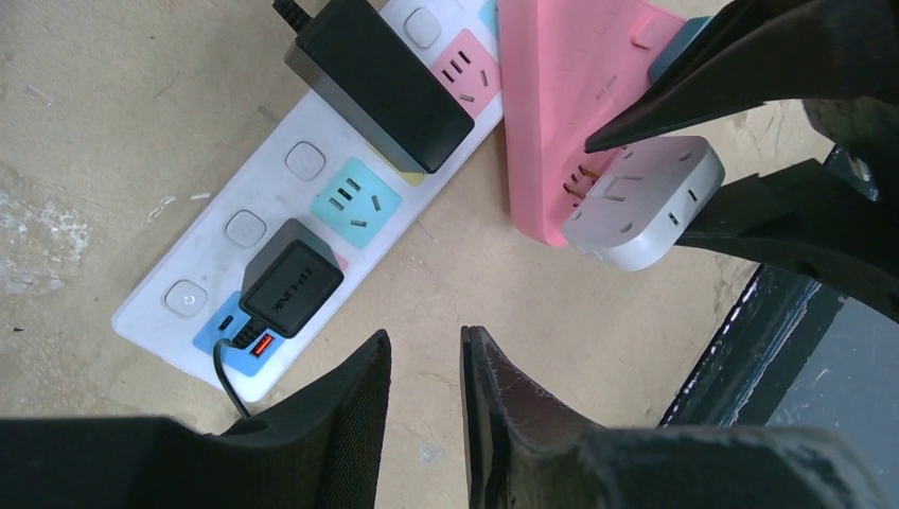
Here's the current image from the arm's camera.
Query: If the white plug at (647, 196) were pushed a little toward the right edge of the frame, would it get farther from the centre?
1: yes
2: no
Result: 1
Query: If the white power strip at (170, 317) and the pink triangular power strip at (582, 47) exchange spots in this image, where does the pink triangular power strip at (582, 47) sit relative to the white power strip at (170, 317), right or left?
1: left
2: right
Result: 1
Query: Where, left or right, would the white plug at (647, 196) be in a left-right mirrored copy of the picture?
1: left
2: right
Result: 1
Query: If y counts upward from the bottom of the image, does max(y of the white plug at (647, 196), y of the white power strip at (170, 317)) equal the y of the white plug at (647, 196)?
1: yes
2: no
Result: 1
Query: Between the claim that the pink triangular power strip at (582, 47) is further left than the white power strip at (170, 317) and the claim that the white power strip at (170, 317) is further left than the pink triangular power strip at (582, 47), which is correct, the first claim or the second claim?
1: the first claim
2: the second claim
Result: 2
